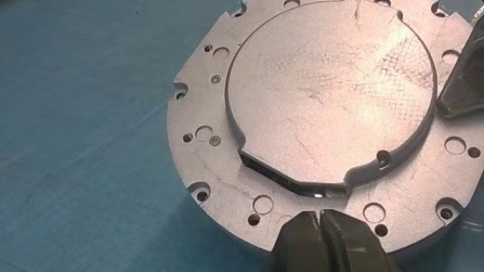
- the central hub at (331,88)_width: 5.8 cm
- depth reading for the central hub at (331,88): 11.5 cm
